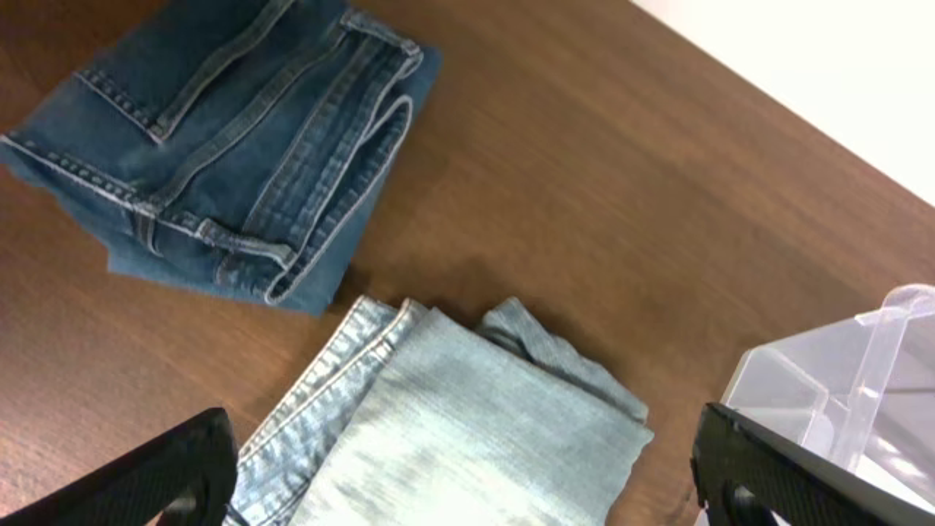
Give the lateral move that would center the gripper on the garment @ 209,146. 168 mm left
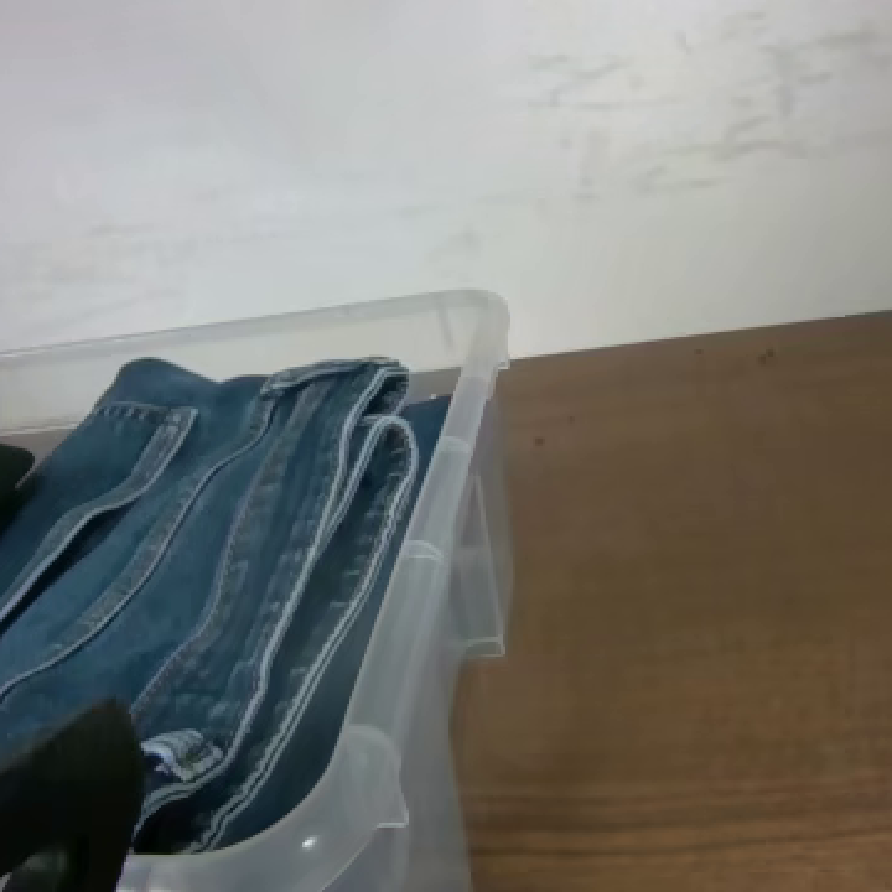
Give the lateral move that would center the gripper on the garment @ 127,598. 130 mm left
